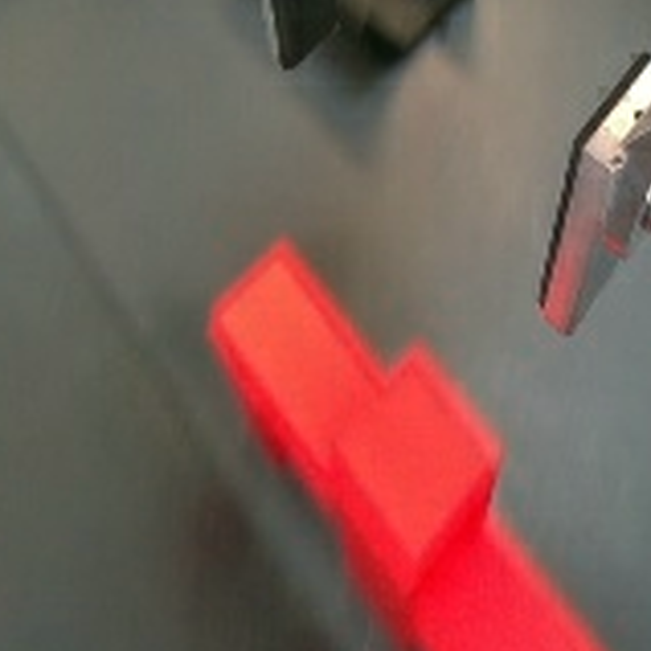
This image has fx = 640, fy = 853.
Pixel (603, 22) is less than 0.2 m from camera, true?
No.
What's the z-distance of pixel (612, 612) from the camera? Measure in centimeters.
Its depth is about 22.9 cm.
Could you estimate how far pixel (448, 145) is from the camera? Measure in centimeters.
Roughly 31.4 cm.
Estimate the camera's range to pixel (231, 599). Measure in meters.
Close to 0.220 m.
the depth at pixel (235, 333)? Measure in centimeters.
20.8 cm or so.
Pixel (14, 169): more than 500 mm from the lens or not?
No.
